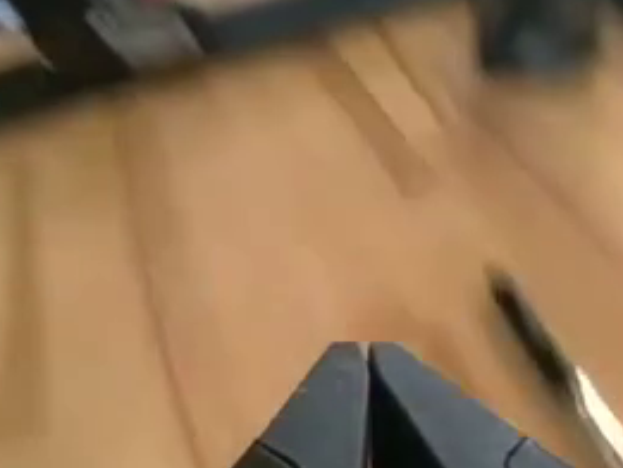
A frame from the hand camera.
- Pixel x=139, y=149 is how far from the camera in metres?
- Along the camera's viewing axis, pixel x=139, y=149 is 0.497 m out.
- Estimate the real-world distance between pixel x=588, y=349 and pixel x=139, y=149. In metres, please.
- Between pixel x=588, y=349 and pixel x=139, y=149, the distance is 0.302 m.
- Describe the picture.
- A blurry view shows dark gripper jaws over a wooden surface, with a slim black and silvery object at the right and dark shapes along the top.
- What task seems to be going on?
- The gripper seems to be moving over a surface with a few objects on it, but the exact task isn't clear.
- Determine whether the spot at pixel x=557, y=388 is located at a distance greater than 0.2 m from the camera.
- Yes
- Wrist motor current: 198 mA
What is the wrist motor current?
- The wrist motor current is 198 mA.
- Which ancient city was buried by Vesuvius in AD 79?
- Pompeii was buried when Mount Vesuvius erupted in AD 79.
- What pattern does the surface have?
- Wood grain with plank-like strips
